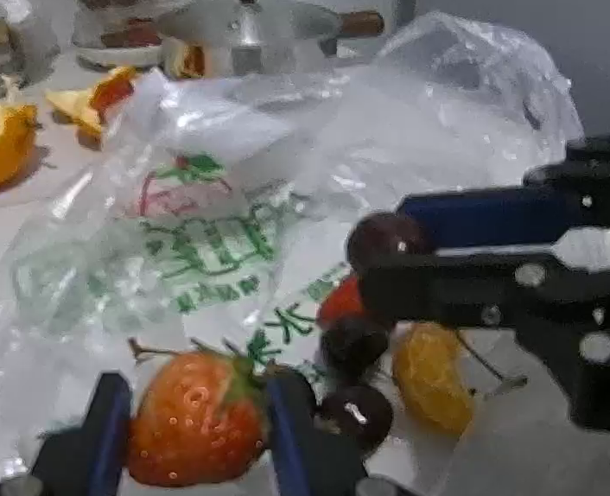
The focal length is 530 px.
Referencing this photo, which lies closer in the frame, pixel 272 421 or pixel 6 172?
pixel 272 421

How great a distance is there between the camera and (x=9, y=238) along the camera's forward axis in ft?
0.931

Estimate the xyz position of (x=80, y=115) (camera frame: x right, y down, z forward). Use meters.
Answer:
(-0.172, -0.106, 0.378)

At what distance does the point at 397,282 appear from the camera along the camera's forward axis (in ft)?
0.448

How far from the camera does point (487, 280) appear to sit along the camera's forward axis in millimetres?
123

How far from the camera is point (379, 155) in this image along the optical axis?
294mm

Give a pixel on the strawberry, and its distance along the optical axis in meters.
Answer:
(196, 421), 0.100 meters

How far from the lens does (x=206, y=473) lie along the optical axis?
101 mm

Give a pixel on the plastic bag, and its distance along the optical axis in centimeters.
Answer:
[199,238], 28.6 centimeters

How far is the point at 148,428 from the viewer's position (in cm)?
10.1

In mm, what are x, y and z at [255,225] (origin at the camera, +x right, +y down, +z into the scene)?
(-28, -13, 299)

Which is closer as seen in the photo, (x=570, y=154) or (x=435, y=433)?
(x=570, y=154)

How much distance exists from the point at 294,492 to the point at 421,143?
233 millimetres

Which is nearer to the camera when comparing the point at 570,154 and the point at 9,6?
the point at 570,154

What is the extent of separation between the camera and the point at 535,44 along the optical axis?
0.837 ft

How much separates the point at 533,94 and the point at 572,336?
0.202m

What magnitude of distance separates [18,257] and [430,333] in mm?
179

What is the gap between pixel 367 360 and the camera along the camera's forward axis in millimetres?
214

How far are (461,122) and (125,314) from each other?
0.684 feet
